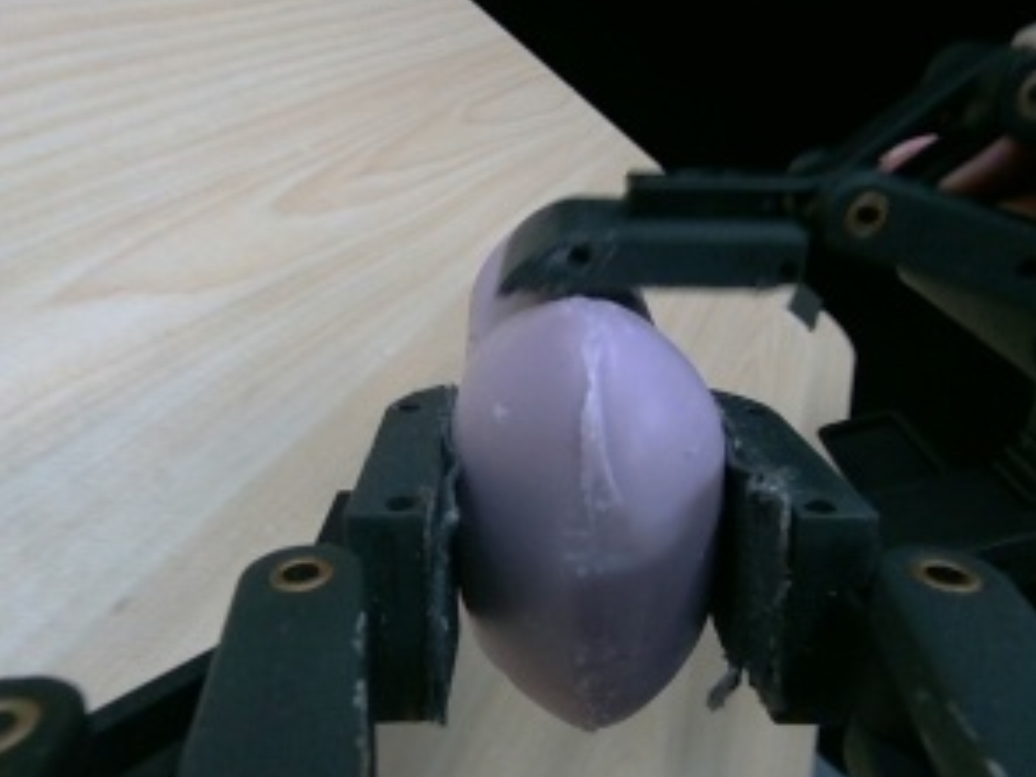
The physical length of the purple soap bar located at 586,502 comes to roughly 49 millimeters.
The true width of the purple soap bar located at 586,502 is 29 millimeters.
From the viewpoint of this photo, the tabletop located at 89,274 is 208 millimeters away.
